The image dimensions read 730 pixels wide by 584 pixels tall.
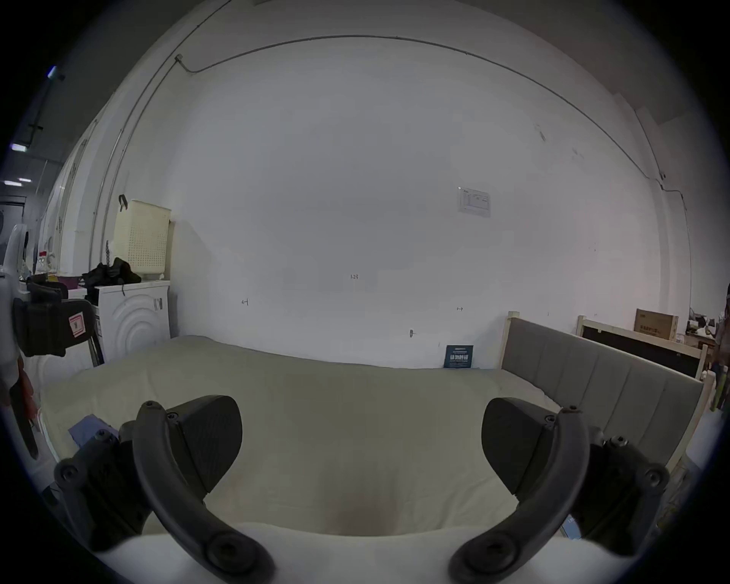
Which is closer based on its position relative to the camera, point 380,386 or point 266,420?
point 266,420

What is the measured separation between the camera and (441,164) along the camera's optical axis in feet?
3.623

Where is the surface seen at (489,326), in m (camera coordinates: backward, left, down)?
(-1.169, -0.759, 0.206)

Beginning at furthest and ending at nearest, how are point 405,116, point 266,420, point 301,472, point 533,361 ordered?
point 405,116
point 533,361
point 266,420
point 301,472

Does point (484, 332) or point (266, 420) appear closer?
point (266, 420)

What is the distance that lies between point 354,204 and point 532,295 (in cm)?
127.5

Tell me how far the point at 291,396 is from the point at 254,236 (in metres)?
0.913

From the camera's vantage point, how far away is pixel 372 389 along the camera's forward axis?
863 millimetres

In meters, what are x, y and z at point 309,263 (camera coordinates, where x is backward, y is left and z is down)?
(-1.148, 0.305, -0.158)

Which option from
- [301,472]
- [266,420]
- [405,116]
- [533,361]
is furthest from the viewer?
[405,116]

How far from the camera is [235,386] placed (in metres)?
0.696

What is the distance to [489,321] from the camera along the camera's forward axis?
45.95 inches

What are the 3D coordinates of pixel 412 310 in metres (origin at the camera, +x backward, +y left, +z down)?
(-1.164, -0.260, 0.096)

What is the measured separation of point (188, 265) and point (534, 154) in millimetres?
2633

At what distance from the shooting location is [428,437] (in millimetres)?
544

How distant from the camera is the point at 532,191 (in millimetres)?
1108

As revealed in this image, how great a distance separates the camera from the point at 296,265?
1149mm

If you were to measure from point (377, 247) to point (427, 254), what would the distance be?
10.97 inches

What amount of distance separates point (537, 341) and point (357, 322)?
3.112 feet

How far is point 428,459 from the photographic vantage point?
452 mm

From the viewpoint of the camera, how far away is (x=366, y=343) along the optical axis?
117.4cm

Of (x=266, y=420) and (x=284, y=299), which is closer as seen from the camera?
(x=266, y=420)

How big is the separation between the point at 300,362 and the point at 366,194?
97.6cm
